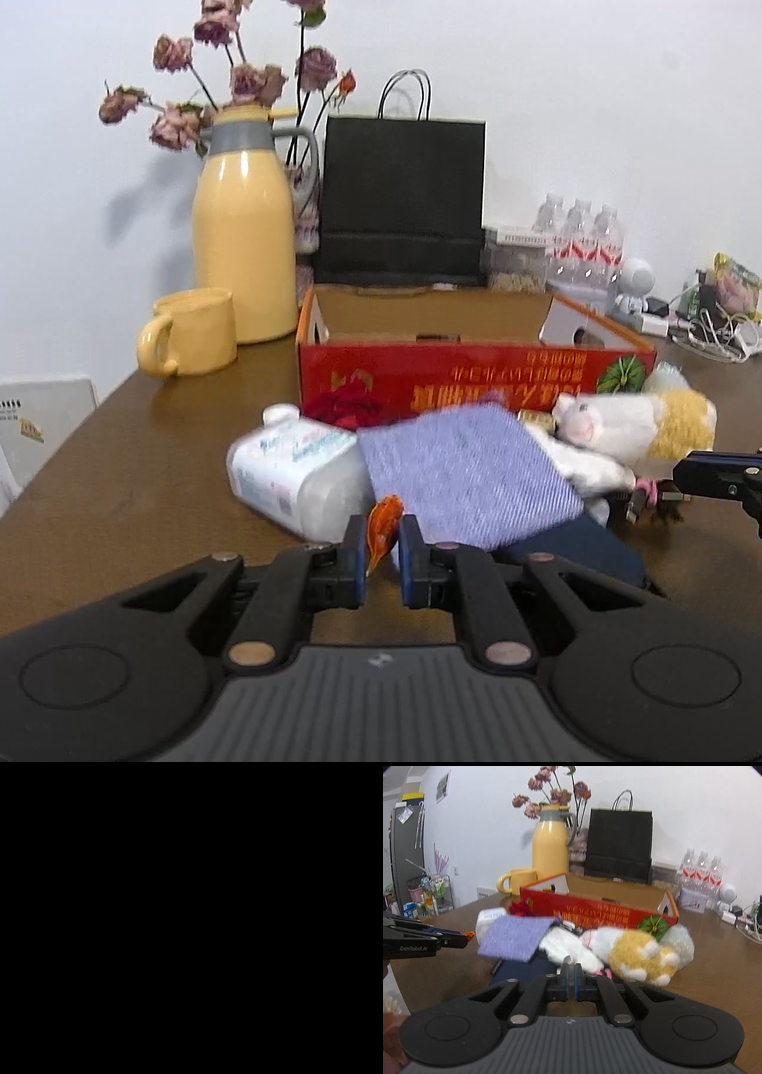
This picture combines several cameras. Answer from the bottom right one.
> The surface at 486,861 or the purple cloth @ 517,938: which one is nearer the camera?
purple cloth @ 517,938
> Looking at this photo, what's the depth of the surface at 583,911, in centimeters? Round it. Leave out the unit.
33
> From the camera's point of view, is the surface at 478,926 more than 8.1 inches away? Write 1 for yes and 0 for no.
1
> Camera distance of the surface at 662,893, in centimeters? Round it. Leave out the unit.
46
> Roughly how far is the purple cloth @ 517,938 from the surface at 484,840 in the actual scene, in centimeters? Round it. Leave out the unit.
119
